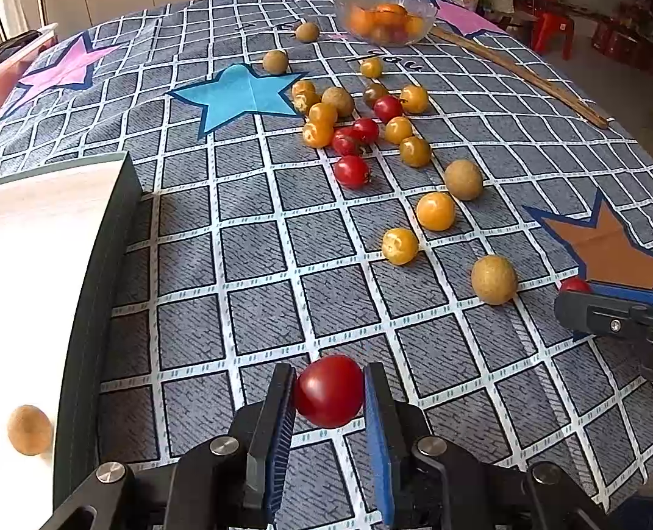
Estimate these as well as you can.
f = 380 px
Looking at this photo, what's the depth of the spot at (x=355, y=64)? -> 35.3 cm
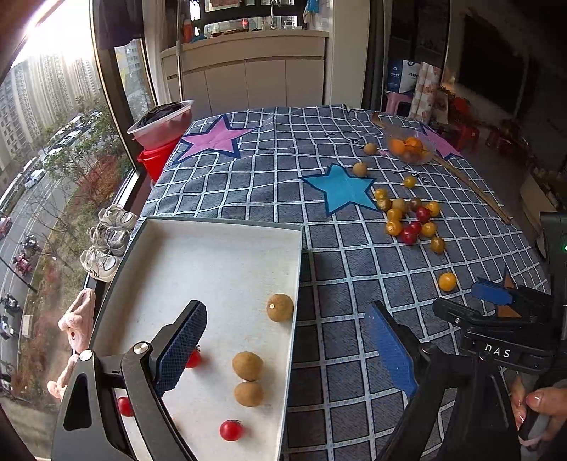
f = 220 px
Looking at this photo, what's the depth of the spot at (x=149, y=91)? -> 117.7 cm
